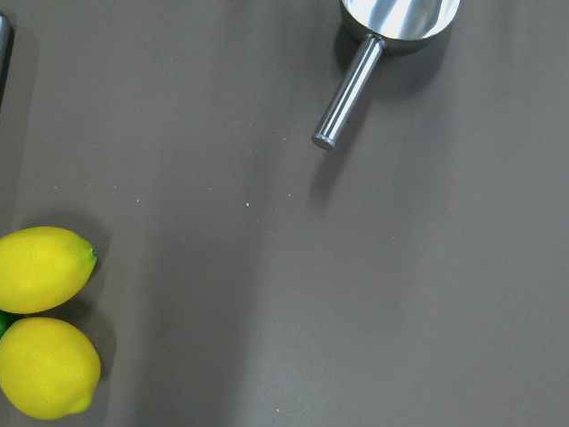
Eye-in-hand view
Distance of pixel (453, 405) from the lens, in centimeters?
35.0
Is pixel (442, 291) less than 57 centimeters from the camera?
yes
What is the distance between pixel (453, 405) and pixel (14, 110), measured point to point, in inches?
18.4
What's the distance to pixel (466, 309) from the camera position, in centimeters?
35.4
